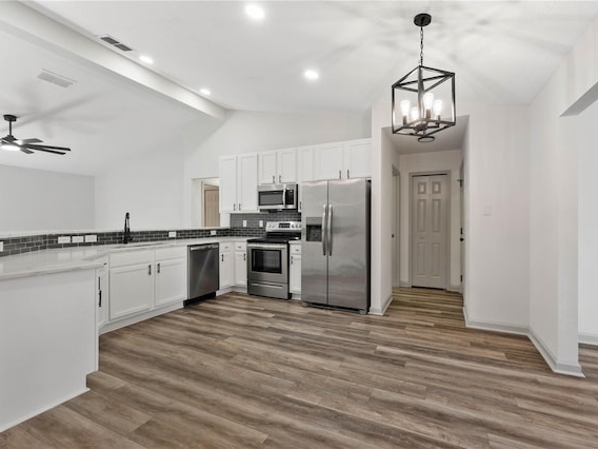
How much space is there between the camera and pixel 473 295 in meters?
3.37

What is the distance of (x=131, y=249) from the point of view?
3.54 m

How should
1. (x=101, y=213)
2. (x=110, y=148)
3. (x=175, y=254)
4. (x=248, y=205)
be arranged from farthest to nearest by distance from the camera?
(x=101, y=213) → (x=110, y=148) → (x=248, y=205) → (x=175, y=254)

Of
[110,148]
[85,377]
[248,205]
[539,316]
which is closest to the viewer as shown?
[85,377]

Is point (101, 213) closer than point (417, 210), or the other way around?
point (417, 210)

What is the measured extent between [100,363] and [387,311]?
10.6 ft

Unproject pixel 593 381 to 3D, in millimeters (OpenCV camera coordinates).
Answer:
(2271, 1205, 2219)

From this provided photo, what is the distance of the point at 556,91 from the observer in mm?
2442

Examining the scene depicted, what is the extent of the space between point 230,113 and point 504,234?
5.02m

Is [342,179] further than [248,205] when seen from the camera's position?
No

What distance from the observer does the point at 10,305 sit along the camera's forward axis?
1823 mm

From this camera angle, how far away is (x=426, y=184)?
211 inches

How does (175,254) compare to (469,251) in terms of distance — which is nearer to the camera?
(469,251)

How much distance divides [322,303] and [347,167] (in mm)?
1982

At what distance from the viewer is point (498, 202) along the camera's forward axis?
3251mm

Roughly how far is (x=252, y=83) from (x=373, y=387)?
3.67m

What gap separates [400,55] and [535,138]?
5.41ft

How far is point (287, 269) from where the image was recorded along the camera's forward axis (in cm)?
457

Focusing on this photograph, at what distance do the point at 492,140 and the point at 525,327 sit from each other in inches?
81.8

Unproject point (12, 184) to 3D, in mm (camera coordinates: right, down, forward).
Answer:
(-6333, -873, 6746)

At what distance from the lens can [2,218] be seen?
6.65 meters

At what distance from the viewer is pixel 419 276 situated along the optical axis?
17.8 ft

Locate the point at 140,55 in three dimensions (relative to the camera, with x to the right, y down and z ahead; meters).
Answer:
(-1.85, -1.98, 3.54)
